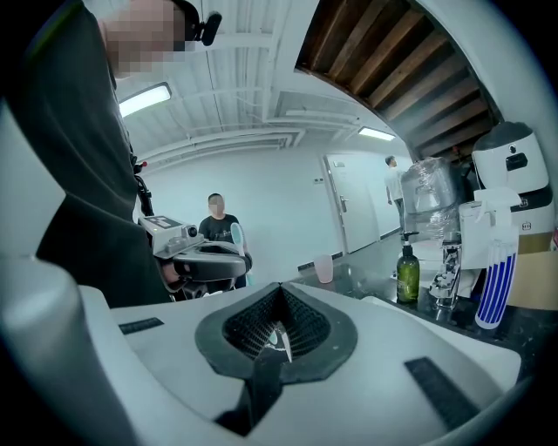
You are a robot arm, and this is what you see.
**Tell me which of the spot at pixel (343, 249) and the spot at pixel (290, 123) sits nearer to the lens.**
the spot at pixel (290, 123)

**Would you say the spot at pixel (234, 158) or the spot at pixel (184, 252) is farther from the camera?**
the spot at pixel (234, 158)

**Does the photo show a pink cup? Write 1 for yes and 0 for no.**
1

